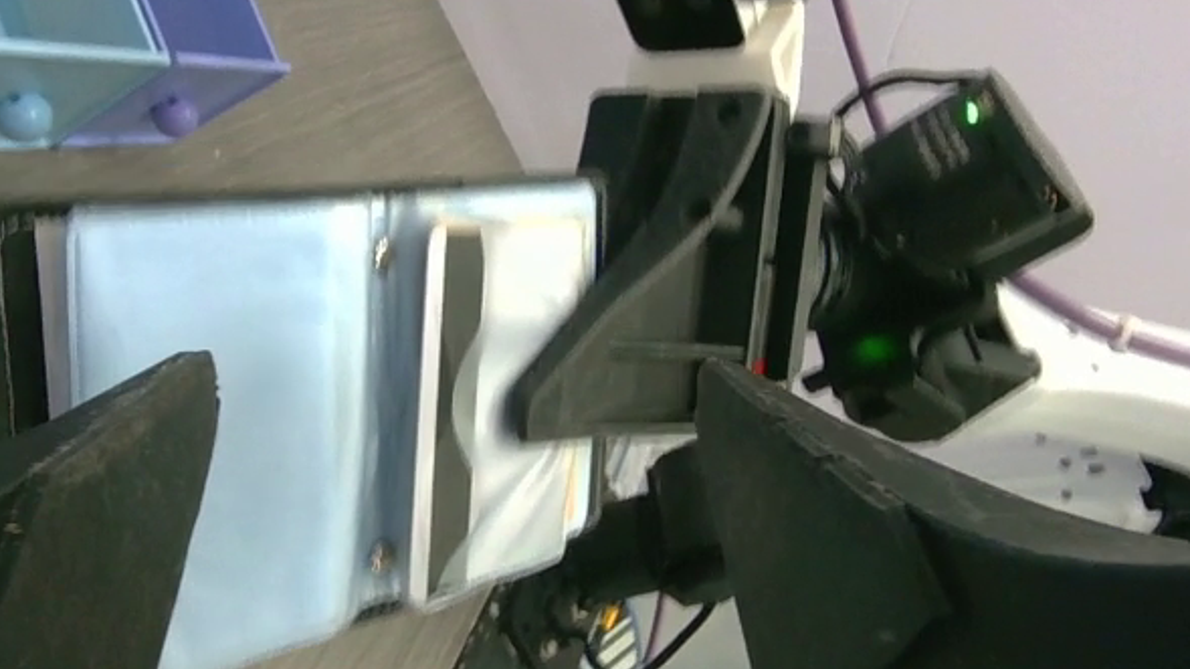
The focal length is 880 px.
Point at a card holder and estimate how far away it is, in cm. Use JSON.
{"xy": [275, 279], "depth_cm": 17.4}
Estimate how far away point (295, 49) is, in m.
0.546
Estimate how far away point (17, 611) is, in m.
0.083
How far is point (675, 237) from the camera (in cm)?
23.8
